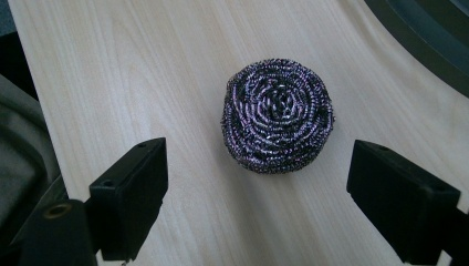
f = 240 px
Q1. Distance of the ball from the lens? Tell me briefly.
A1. 11.5 cm.

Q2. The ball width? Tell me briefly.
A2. Probably around 5.5 cm.

